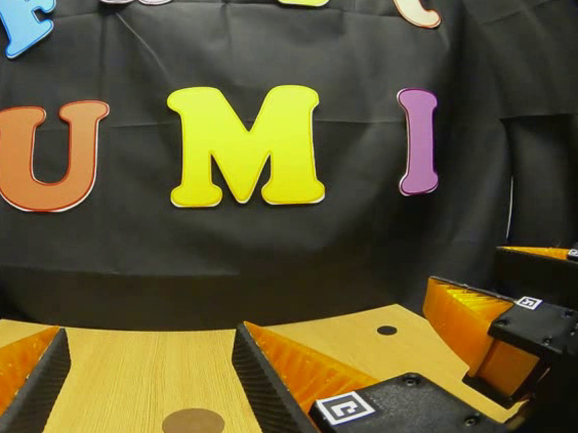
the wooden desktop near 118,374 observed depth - 46.5cm
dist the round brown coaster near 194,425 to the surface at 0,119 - 82.5cm
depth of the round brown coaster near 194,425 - 37.9cm
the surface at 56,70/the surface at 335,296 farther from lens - the surface at 335,296
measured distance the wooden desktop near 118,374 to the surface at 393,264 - 70.9cm
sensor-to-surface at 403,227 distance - 84.8cm
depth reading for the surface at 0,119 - 50.1cm
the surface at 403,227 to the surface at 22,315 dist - 98.7cm
